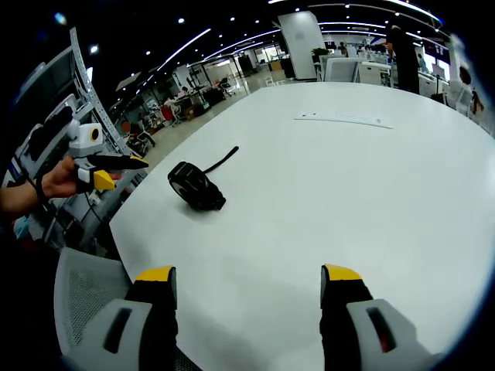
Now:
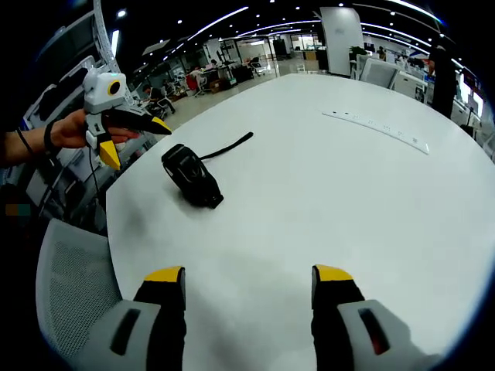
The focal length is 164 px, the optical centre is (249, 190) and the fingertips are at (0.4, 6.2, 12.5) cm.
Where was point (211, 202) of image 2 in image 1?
[217, 205]
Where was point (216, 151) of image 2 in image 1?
[208, 168]
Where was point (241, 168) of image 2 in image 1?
[234, 180]
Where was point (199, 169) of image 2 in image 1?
[203, 178]
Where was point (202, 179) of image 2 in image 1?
[205, 188]
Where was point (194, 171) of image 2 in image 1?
[200, 179]
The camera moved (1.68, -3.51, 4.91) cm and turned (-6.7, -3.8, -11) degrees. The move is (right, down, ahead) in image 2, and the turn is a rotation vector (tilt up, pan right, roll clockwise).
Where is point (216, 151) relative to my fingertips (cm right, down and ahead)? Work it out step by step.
Same point in image 1: (208, 168)
Lens distortion: small
Corrected for the turn = (208, 168) rotated by (6.7, 3.8, 11) degrees = (225, 142)
Shift in x = 225 - 216 = 9 px, too small to triangulate
Depth: about 33.1 cm
Right of the camera: about -7.0 cm
Down from the camera: about -8.1 cm
Offset = (right, down, depth) - fingertips = (-7.0, -8.1, 33.1) - (0.4, 6.2, 12.5) = (-7.4, -14.3, 20.6) cm
Between the fingers? no
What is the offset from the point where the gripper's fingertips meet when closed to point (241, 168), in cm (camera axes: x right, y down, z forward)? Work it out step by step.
Same point in image 1: (234, 180)
Lens distortion: small
Corrected for the turn = (234, 180) rotated by (6.7, 3.8, 11) degrees = (249, 159)
Shift in y = 159 - 168 = -9 px, too small to triangulate
Depth: about 28.6 cm
Right of the camera = (x - centre x) * depth / focal length = (241 - 249) * 28.6 / 164 = -1.4 cm
Down from the camera = (y - centre y) * depth / focal length = (168 - 190) * 28.6 / 164 = -3.8 cm
Offset = (right, down, depth) - fingertips = (-1.4, -3.8, 28.6) - (0.4, 6.2, 12.5) = (-1.8, -10.0, 16.1) cm
Between the fingers? no
